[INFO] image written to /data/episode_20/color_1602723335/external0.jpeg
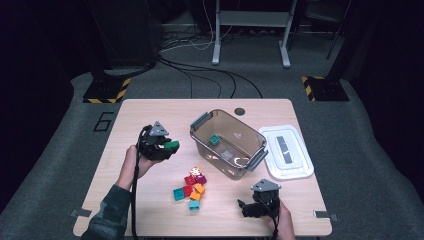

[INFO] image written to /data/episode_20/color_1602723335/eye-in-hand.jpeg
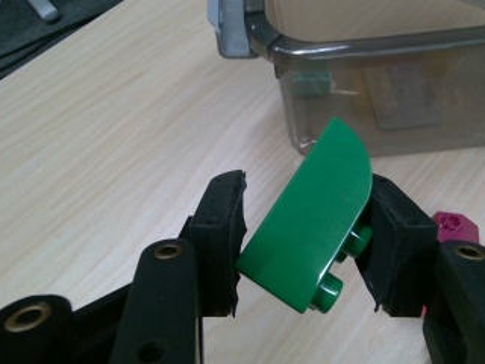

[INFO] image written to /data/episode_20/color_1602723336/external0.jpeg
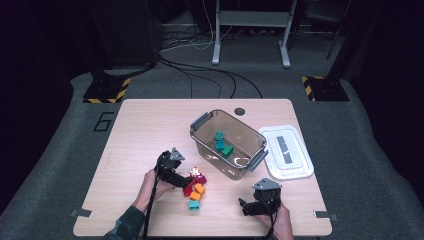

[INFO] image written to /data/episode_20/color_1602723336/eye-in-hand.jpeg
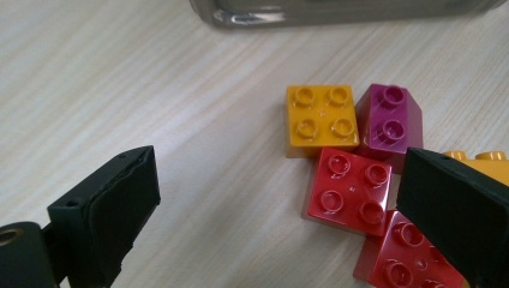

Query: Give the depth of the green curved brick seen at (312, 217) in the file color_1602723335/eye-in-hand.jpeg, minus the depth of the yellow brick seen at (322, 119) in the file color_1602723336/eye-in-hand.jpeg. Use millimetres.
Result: -34 mm
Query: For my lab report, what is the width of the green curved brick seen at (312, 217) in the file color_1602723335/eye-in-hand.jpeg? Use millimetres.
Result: approximately 27 mm
